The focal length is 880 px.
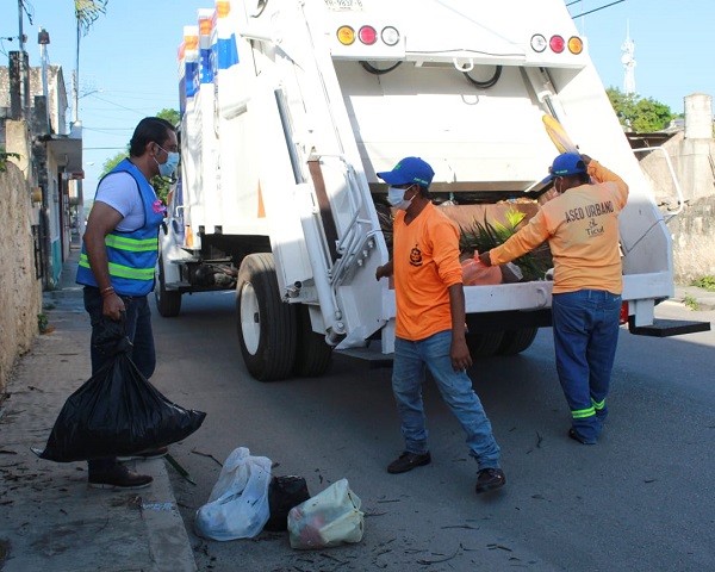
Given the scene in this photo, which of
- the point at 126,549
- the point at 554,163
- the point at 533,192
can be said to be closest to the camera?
the point at 126,549

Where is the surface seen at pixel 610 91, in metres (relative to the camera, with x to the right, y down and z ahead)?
(12.63, -9.72, 43.72)

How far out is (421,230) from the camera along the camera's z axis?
172 inches

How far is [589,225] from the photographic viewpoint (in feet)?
16.6

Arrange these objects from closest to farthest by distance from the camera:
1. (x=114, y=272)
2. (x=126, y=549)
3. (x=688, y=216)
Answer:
(x=126, y=549) → (x=114, y=272) → (x=688, y=216)

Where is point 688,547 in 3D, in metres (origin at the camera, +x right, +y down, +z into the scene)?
(1.42, 1.12, 3.75)

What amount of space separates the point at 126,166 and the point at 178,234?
19.2ft

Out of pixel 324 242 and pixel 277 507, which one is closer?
pixel 277 507

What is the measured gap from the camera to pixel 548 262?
19.3 ft

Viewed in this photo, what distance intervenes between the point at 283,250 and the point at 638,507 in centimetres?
294

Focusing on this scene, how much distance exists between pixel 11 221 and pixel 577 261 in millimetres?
4923

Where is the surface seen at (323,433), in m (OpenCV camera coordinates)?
(-0.22, 0.96, 5.73)

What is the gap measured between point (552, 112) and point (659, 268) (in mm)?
1619

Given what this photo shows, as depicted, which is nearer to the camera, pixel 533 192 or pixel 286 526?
pixel 286 526

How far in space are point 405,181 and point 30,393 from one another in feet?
12.0

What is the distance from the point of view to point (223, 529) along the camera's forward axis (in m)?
3.90

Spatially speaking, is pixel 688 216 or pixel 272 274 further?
pixel 688 216

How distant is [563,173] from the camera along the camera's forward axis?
16.9 ft

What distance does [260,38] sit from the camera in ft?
20.9

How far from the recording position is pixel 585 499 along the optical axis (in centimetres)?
435

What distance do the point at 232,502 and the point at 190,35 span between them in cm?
575

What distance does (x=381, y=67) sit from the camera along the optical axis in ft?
21.2

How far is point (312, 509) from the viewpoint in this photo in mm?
3801
